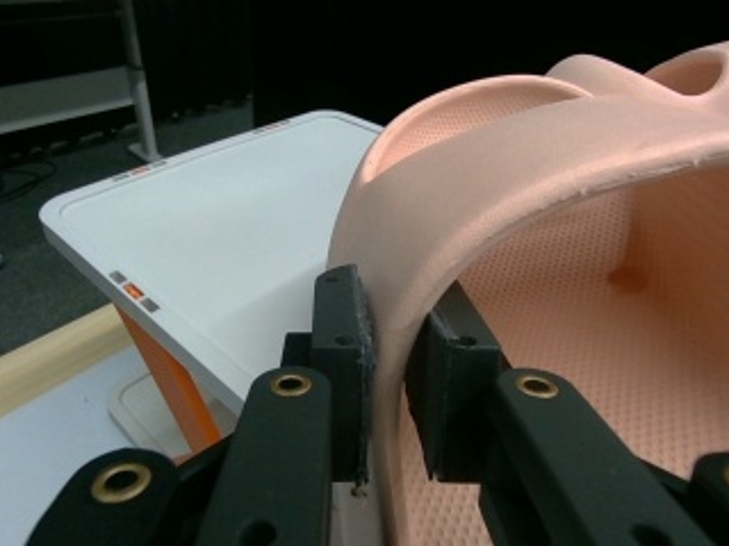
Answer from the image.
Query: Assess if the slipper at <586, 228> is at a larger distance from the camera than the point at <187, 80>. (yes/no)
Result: no
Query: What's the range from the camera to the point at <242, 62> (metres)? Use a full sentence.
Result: Seen from the camera, the point at <242, 62> lies at a depth of 2.519m.
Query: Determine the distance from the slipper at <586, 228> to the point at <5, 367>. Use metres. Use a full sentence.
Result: The segment joining the slipper at <586, 228> and the point at <5, 367> has a length of 0.451m.
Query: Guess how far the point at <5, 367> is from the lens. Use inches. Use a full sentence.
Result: From where the picture was taken, the point at <5, 367> is about 15.8in away.
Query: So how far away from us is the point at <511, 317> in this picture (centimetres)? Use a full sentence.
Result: The depth of the point at <511, 317> is 18.7cm.
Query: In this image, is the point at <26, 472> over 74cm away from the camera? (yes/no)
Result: no
